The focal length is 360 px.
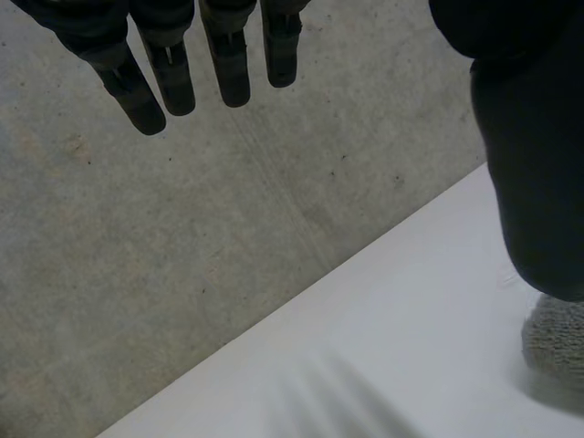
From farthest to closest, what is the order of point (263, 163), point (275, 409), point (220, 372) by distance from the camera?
point (263, 163) > point (220, 372) > point (275, 409)

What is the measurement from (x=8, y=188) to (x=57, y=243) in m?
0.106

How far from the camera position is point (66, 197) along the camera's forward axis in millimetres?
557

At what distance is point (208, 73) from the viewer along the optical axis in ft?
1.998

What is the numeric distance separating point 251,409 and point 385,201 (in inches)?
17.93

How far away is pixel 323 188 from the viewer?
66.5 centimetres

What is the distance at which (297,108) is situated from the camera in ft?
2.131

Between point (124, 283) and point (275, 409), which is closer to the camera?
point (275, 409)

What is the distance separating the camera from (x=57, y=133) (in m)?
0.552

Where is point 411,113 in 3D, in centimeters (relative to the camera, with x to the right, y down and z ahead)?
(23.5, -21.6, 71.0)

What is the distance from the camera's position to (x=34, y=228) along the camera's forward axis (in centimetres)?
54.6

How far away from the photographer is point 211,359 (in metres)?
0.592

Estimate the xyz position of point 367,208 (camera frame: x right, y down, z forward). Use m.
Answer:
(0.143, -0.026, 0.688)

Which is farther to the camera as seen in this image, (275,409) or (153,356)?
(153,356)

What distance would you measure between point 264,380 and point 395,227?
0.388m

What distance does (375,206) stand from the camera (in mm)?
693

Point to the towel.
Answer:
(557, 336)

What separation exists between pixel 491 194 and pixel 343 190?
0.246m
